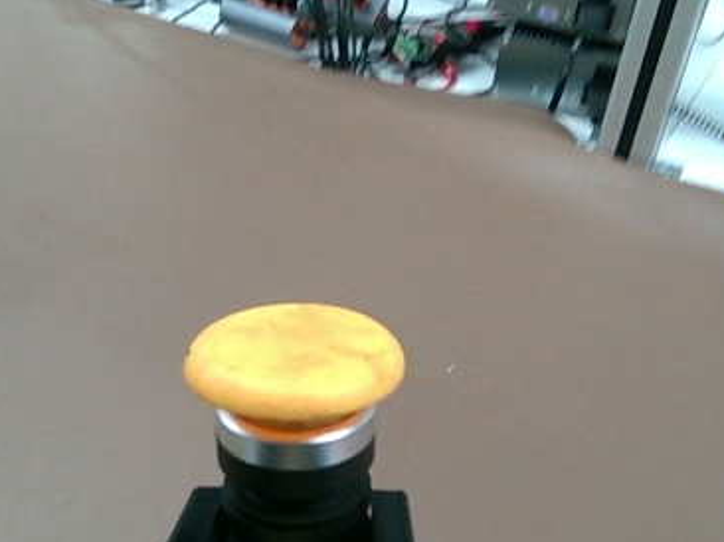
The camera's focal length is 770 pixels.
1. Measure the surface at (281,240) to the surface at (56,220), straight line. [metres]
0.138 m
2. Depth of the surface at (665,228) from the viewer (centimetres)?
That's 50.4 cm.
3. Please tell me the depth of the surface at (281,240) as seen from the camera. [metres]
It's about 0.464 m away.
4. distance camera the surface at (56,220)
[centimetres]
Approximately 46.3 cm.
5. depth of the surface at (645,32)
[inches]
I'd estimate 19.8 in.
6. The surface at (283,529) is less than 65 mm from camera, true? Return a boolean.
false
